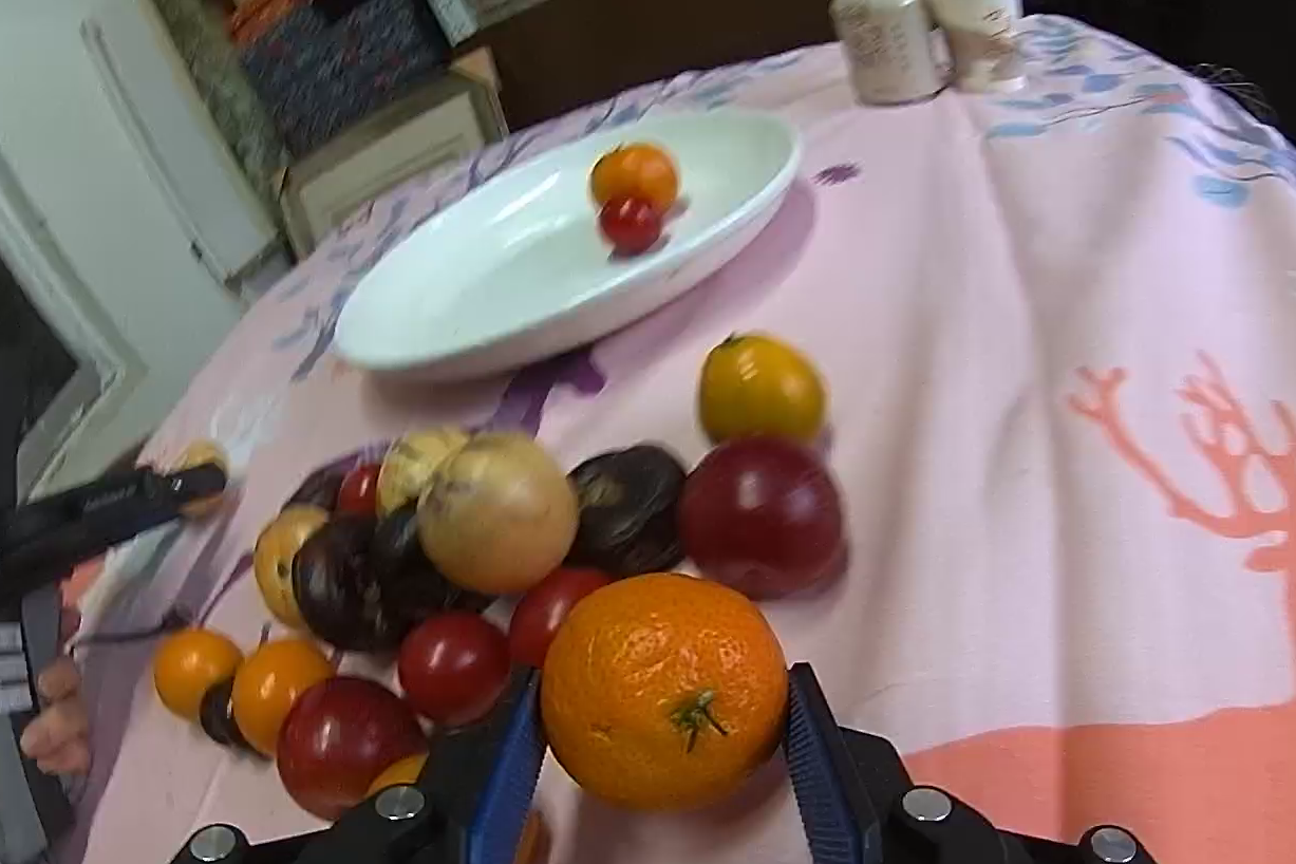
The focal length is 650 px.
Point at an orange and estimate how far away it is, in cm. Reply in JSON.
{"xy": [665, 707], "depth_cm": 10.1}
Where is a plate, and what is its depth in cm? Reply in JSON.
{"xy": [410, 324], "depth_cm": 32.4}
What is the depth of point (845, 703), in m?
0.128
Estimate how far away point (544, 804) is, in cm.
14.3
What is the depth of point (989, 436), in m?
0.158
